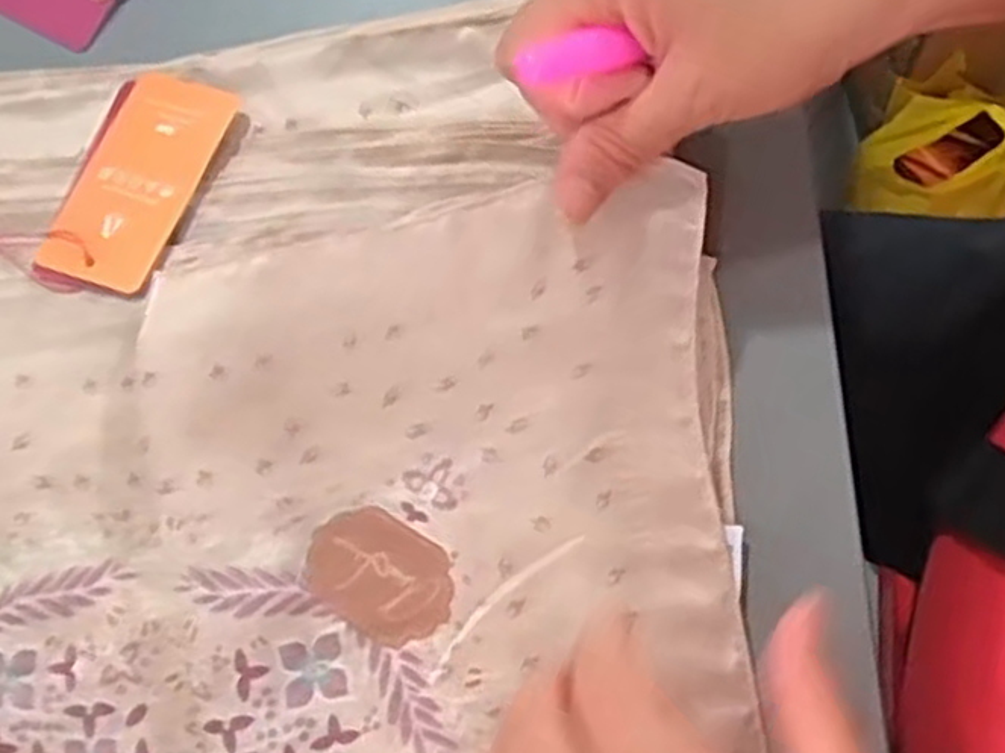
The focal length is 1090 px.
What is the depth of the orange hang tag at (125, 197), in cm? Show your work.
Opposite edges: (190, 79), (82, 285)
True span ≈ 8.3 cm
Span in pixels = √((190 - 82)² + (285 - 79)²) = 233 px
Distance from the camera = focal length × true span / span in pixels = 1090 × 8.3 / 233 = 38.8 cm
